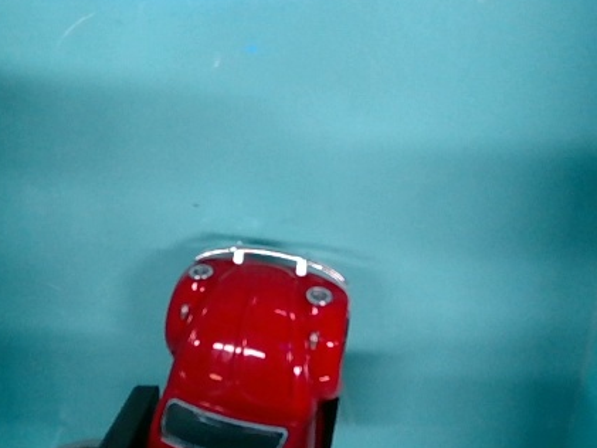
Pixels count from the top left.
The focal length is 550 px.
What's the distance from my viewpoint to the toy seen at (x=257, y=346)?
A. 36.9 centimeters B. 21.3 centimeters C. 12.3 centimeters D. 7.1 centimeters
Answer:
C
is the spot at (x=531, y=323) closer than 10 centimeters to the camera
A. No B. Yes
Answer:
A
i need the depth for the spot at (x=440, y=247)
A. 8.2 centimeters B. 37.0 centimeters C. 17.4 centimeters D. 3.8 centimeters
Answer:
C
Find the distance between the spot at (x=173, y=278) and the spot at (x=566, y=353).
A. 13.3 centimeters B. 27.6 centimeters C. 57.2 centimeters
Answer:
A
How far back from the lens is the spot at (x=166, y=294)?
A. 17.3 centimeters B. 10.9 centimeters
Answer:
A
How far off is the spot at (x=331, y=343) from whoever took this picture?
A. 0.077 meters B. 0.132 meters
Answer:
B
